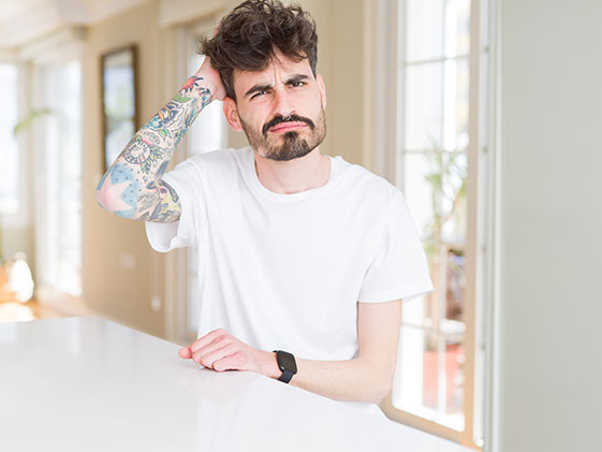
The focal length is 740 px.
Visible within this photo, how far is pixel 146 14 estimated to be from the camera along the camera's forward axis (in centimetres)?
537

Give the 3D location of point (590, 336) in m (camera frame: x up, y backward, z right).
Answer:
(-0.36, -2.42, 0.95)

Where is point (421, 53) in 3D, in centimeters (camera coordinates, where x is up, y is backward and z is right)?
(78, -336, 54)

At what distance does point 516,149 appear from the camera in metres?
2.68

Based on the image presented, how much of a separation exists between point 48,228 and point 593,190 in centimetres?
626

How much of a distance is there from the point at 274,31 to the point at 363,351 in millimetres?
699

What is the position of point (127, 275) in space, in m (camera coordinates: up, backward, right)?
(-0.38, -5.76, -1.34)

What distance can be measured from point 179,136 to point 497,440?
181cm

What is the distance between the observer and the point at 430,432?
323 cm

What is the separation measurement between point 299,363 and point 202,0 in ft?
11.5

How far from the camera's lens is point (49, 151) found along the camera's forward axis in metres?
7.54

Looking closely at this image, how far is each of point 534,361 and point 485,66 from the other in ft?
3.74

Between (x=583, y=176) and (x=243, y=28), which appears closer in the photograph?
(x=243, y=28)

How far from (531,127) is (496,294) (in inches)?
24.8

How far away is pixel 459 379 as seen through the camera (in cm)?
422

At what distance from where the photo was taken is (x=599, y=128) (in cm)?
238

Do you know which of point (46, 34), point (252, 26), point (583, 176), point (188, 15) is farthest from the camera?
point (46, 34)

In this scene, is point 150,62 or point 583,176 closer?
point 583,176

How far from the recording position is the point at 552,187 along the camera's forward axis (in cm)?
255

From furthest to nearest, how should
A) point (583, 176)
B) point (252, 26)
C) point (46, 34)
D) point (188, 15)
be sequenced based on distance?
point (46, 34)
point (188, 15)
point (583, 176)
point (252, 26)

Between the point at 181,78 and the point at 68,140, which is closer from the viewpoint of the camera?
the point at 181,78

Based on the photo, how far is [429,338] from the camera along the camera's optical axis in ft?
15.2

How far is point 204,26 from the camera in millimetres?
4803
